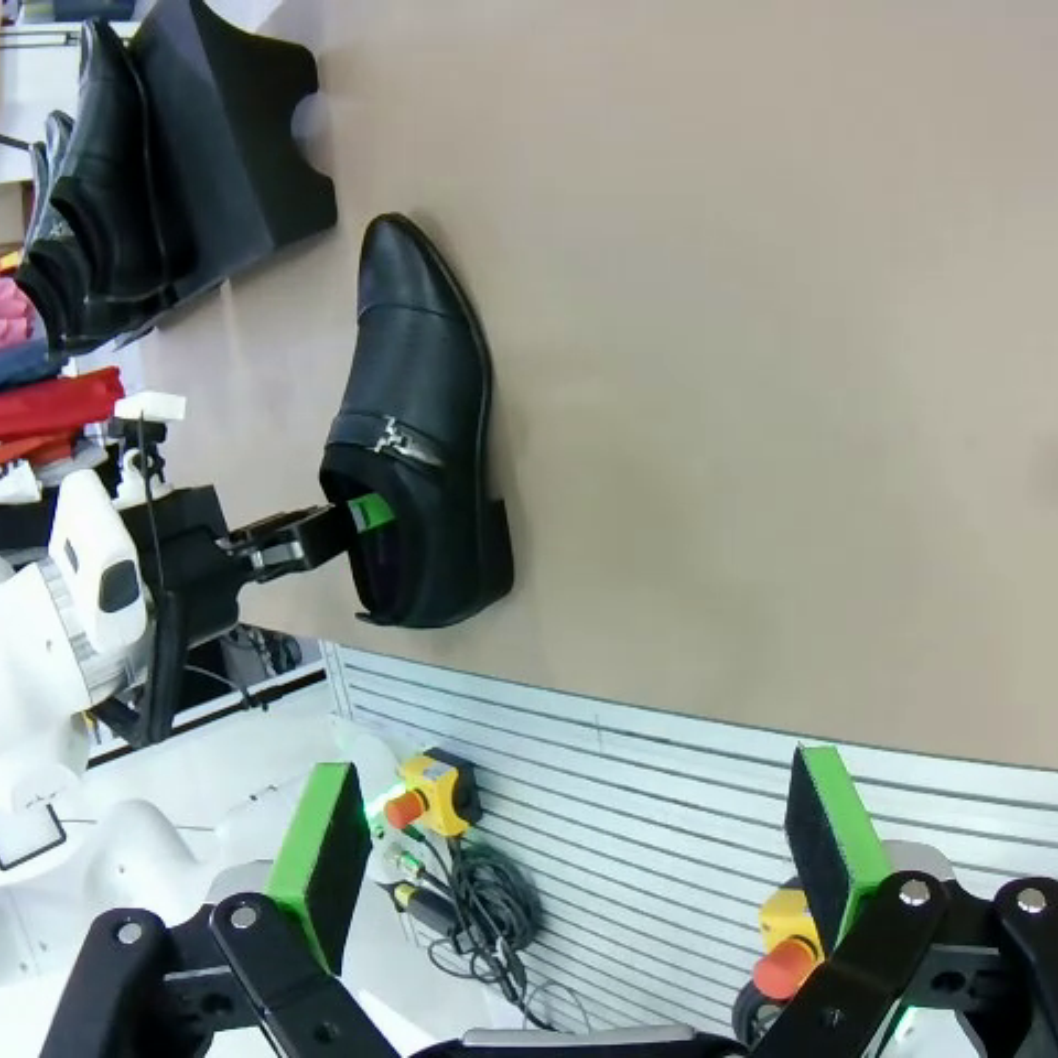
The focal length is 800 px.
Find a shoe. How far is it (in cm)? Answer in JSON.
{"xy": [411, 424], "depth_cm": 47.7}
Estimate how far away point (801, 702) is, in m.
0.411
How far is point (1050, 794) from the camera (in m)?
0.446
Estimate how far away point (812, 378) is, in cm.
35.9
